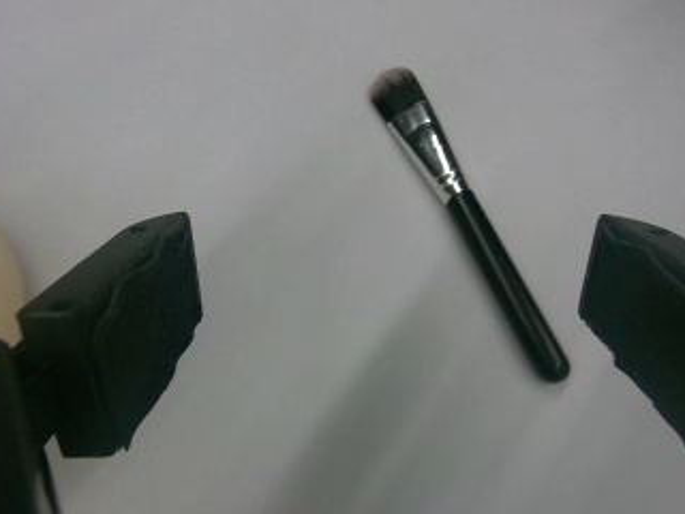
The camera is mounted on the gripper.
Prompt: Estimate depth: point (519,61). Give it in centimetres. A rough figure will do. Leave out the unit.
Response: 21

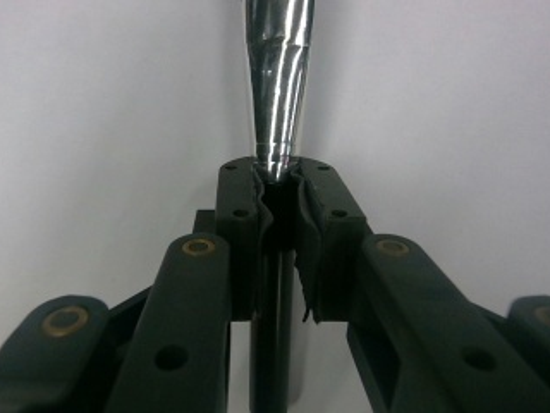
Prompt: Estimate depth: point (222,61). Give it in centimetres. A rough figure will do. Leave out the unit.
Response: 11

